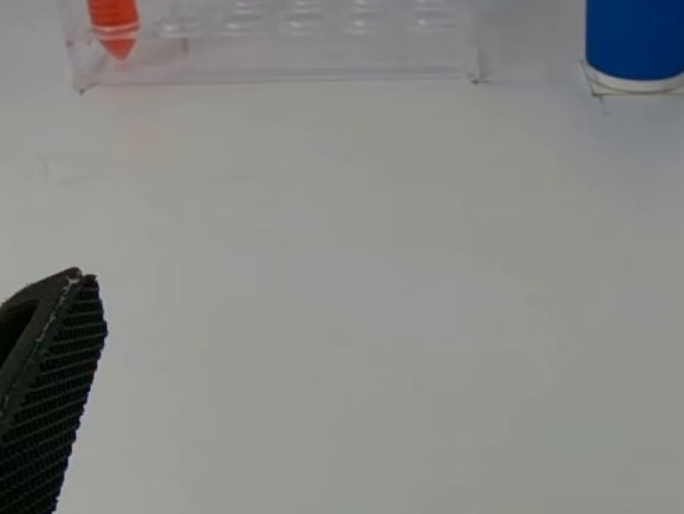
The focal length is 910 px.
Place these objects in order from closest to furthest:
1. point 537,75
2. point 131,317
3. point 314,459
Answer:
1. point 314,459
2. point 131,317
3. point 537,75

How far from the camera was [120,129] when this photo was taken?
495 mm

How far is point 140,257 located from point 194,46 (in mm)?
209

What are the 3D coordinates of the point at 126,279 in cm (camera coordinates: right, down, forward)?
(-8.9, 1.0, 37.8)

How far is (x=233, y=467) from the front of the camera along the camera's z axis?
28.8 centimetres

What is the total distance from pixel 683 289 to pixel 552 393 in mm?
85

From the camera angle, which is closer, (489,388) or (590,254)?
(489,388)

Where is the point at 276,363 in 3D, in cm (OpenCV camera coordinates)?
(-2.4, 3.9, 32.9)

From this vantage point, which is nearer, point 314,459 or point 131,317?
point 314,459

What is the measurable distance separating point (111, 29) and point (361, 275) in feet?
0.829

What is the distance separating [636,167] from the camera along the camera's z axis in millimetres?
439

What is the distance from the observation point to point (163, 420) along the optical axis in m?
0.308

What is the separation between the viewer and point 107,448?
0.298 metres

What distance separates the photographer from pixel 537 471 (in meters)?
0.280

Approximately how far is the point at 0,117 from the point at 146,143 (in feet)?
0.313

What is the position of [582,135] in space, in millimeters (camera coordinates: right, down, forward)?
(124, -62, 469)

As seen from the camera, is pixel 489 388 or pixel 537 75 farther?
pixel 537 75

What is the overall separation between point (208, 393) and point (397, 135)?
0.681 ft

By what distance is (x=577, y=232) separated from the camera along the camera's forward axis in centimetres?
39.4

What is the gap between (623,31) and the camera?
0.489 m

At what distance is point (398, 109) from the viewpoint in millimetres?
502

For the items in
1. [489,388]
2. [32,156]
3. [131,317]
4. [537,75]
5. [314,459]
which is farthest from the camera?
[537,75]

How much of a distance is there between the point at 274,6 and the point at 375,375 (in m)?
0.367
